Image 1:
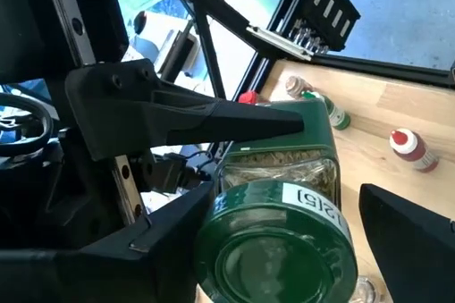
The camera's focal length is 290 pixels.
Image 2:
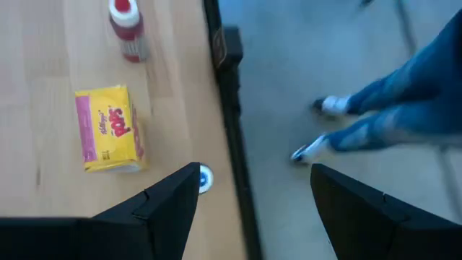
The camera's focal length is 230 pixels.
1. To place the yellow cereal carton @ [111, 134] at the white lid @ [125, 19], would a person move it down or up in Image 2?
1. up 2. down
1
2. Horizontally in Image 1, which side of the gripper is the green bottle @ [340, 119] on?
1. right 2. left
1
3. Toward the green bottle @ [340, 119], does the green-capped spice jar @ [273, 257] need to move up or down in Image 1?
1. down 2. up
2
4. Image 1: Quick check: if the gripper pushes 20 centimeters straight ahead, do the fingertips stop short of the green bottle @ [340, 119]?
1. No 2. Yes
2
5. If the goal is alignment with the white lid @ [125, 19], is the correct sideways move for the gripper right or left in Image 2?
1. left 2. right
1
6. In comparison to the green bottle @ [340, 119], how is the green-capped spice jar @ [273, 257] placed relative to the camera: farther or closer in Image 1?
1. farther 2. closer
2
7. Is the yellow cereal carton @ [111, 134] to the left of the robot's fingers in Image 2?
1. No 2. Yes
2
